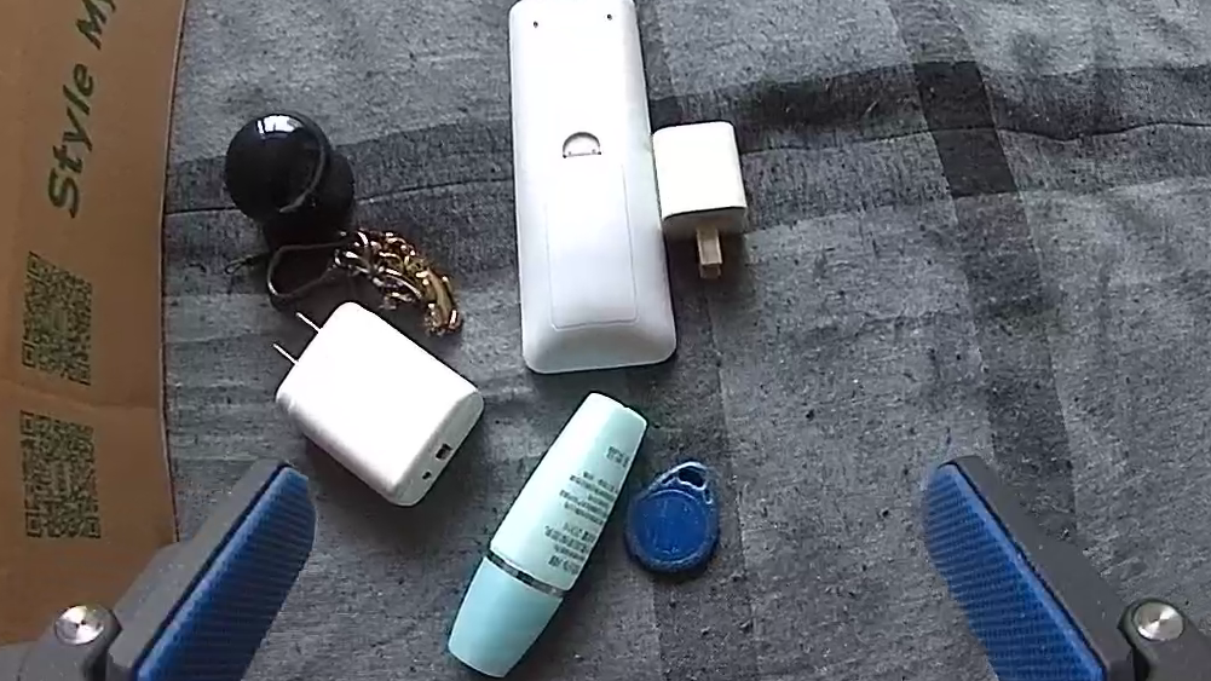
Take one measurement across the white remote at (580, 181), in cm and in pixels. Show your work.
Actual size ≈ 4.4 cm
Opposite edges: (515, 187), (654, 175)
Size in pixels = √((654 − 515)² + (187 − 175)²) = 140 px
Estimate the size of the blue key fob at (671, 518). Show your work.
Actual size ≈ 2.7 cm
Opposite edges: (627, 518), (719, 518)
Size in pixels = 719 − 627 = 92 px
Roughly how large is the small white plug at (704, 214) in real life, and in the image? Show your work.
Actual size ≈ 4.8 cm
Opposite edges: (692, 125), (713, 276)
Size in pixels = √((713 − 692)² + (276 − 125)²) = 152 px
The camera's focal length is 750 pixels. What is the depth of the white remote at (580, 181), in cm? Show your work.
Distance from the camera = focal length × actual size / size in pixels = 750 × 4.4 / 140 = 23.6 cm
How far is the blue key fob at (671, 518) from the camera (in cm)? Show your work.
Distance from the camera = focal length × actual size / size in pixels = 750 × 2.7 / 92 = 22.0 cm
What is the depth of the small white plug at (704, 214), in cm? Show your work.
Distance from the camera = focal length × actual size / size in pixels = 750 × 4.8 / 152 = 23.7 cm
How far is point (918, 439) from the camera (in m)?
0.21
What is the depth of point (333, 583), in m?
0.20
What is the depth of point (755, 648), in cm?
19.5
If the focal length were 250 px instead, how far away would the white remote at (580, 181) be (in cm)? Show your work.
Distance from the camera = focal length × actual size / size in pixels = 250 × 4.4 / 140 = 7.9 cm
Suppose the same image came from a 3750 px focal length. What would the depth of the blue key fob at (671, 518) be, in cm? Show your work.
Distance from the camera = focal length × actual size / size in pixels = 3750 × 2.7 / 92 = 110.1 cm
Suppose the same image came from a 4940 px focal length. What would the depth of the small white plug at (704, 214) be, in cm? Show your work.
Distance from the camera = focal length × actual size / size in pixels = 4940 × 4.8 / 152 = 156.0 cm
